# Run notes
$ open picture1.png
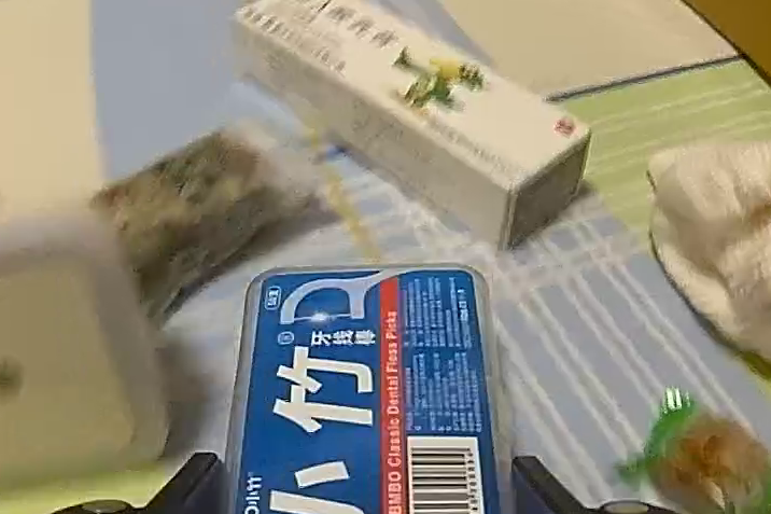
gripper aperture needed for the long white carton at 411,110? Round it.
0.05 m
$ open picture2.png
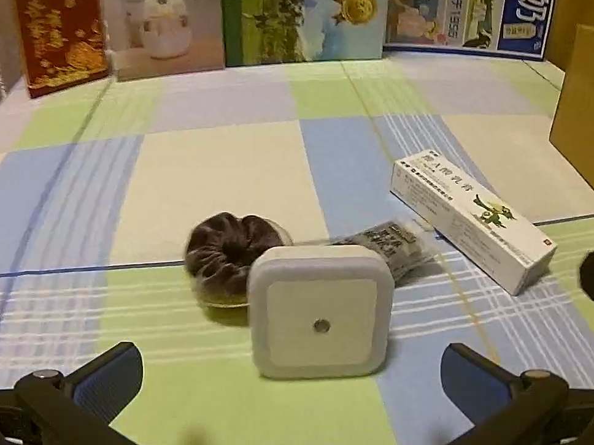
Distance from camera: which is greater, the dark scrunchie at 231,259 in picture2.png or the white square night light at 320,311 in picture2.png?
the dark scrunchie
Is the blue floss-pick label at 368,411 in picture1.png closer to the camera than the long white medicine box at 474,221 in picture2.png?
yes
